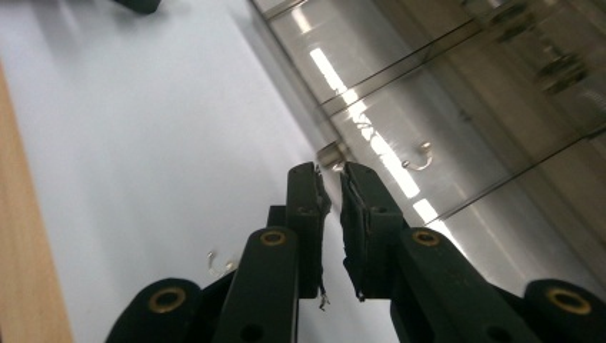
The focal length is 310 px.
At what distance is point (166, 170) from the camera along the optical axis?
164 millimetres

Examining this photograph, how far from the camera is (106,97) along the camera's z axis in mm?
179

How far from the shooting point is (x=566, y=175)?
145 millimetres

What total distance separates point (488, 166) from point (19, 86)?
10.52 inches

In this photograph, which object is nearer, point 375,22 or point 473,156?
point 473,156

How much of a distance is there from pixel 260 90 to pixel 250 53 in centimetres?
2.5

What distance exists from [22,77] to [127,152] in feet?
0.295

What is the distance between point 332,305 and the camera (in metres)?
0.141

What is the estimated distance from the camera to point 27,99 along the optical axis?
0.183 meters

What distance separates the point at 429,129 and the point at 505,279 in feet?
0.251

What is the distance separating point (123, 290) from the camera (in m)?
0.149

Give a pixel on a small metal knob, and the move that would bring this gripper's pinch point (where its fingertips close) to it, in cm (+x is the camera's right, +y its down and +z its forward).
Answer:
(329,153), offset (0.3, -1.4, 2.6)

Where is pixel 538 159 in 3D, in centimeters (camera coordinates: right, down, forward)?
(11.3, -0.6, 14.8)

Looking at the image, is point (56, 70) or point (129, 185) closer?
point (129, 185)

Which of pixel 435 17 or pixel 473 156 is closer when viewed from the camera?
pixel 473 156

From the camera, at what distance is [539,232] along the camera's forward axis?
140 mm

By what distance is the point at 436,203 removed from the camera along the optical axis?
14.8cm

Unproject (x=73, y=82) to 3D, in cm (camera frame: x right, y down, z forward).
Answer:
(-13.6, -5.3, 18.3)
